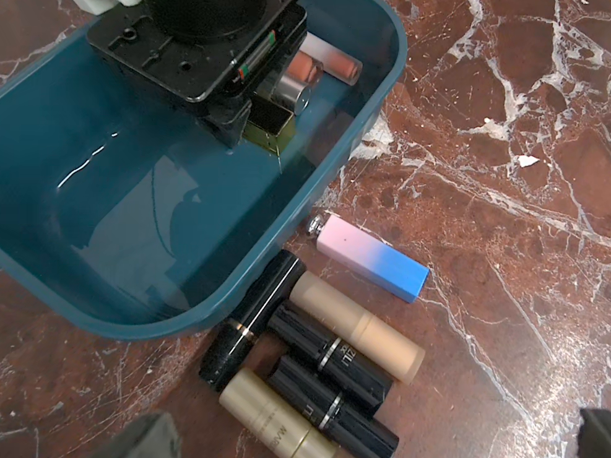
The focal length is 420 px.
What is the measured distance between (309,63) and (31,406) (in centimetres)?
25.7

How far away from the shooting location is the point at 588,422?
0.280 ft

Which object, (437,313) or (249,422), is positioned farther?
(437,313)

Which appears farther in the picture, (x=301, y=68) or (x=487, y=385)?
(x=301, y=68)

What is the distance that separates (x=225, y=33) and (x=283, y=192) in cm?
11.3

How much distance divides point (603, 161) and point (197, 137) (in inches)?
12.20

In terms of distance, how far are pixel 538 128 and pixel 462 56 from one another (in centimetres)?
8.8

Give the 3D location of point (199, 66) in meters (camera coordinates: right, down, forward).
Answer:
(-0.047, -0.071, 0.199)

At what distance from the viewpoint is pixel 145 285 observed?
0.891ft

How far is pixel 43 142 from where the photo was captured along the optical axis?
27.6 cm

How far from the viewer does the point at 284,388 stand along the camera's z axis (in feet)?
0.772

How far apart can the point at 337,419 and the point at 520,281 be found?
5.70 inches

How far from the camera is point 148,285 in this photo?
27.1 cm

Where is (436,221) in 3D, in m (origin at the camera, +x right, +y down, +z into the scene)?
(0.093, -0.005, 0.281)

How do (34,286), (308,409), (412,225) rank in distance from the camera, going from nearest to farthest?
(34,286) < (308,409) < (412,225)

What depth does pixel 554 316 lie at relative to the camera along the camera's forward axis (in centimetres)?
25.4

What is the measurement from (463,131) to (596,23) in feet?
0.639

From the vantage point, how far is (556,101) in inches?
12.39

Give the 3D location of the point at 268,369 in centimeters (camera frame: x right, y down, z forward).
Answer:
(-1.8, 7.5, 25.4)

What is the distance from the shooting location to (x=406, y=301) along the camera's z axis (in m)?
0.260

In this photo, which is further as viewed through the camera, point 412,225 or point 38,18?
point 38,18

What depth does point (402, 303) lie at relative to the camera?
263 mm

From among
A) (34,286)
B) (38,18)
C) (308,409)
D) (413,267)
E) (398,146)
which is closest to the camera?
(34,286)
